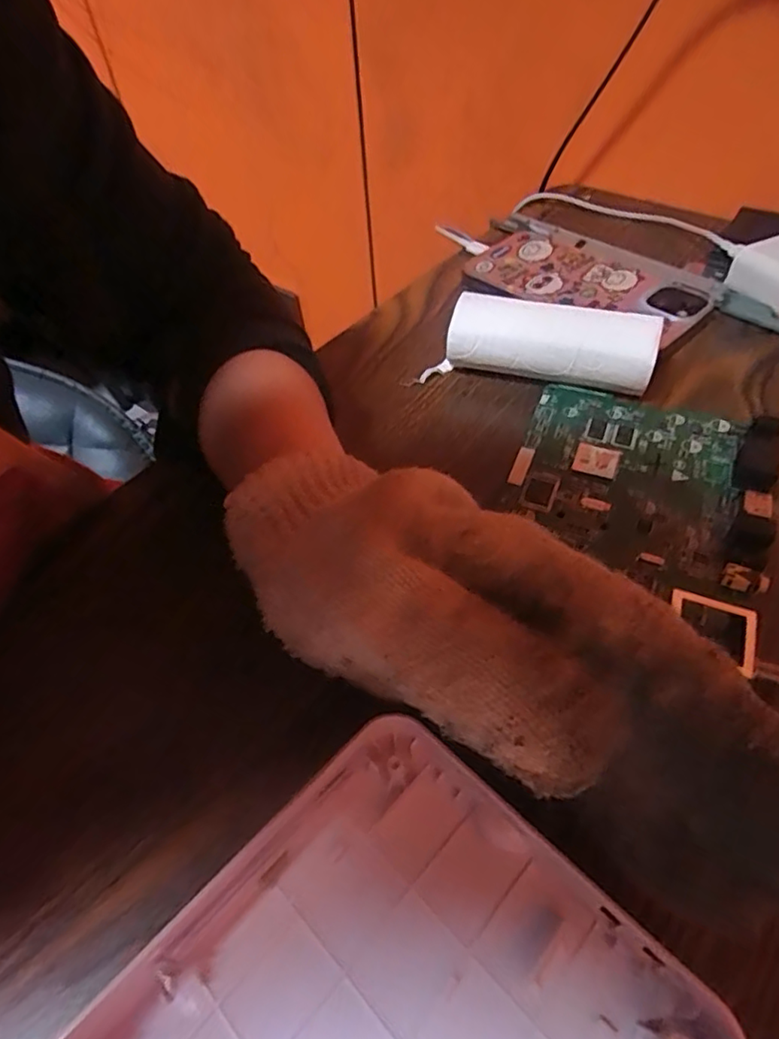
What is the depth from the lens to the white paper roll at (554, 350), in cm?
30.8
